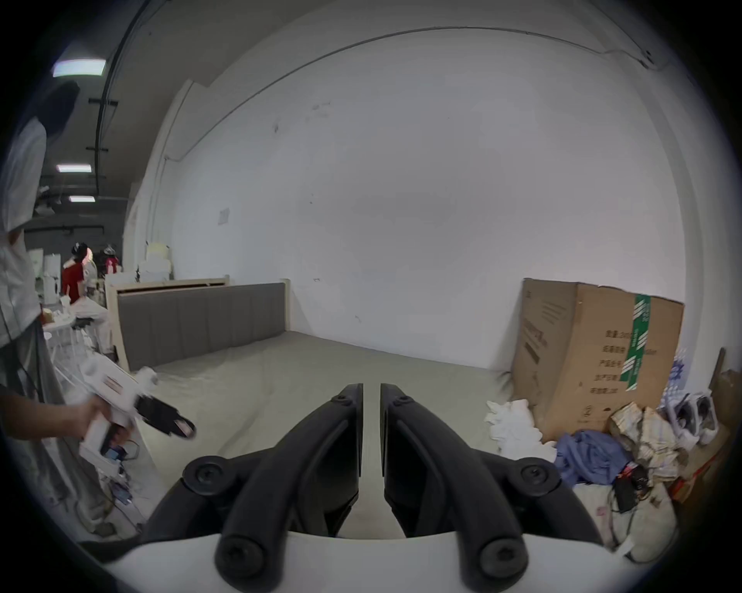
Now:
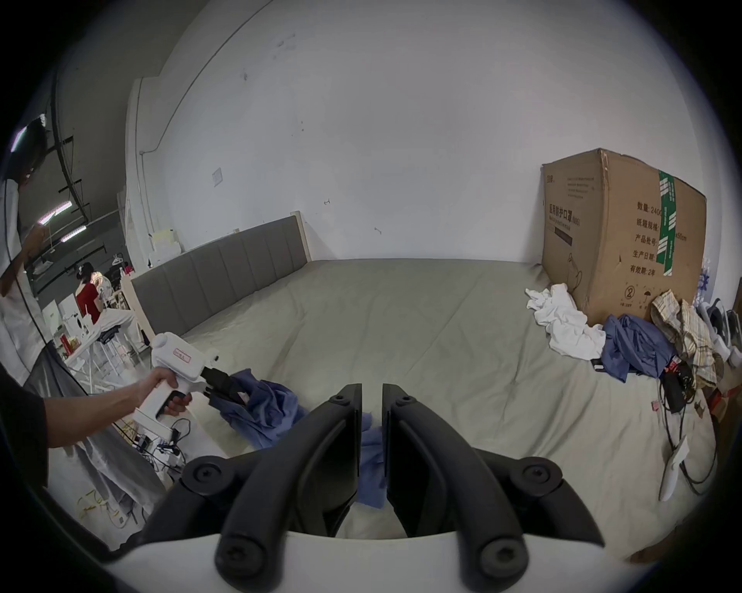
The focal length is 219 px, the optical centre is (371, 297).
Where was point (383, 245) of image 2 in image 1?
[361, 333]
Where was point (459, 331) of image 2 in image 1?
hidden
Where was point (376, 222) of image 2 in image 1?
[358, 310]
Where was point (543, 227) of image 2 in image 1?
[516, 338]
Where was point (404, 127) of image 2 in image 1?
[403, 226]
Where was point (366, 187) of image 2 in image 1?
[356, 274]
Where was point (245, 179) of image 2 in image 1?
[248, 230]
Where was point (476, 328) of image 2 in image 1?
hidden
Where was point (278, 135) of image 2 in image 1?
[288, 199]
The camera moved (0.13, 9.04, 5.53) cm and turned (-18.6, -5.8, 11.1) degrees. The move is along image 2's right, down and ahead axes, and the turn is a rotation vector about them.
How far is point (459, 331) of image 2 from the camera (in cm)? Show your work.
Match in image 1: hidden, so can't triangulate
Depth by eye ≈ 55.7 cm
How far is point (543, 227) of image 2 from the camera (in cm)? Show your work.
Match in image 1: (516, 338)
Lens distortion: too large to triangulate
Depth by eye ≈ 82.3 cm
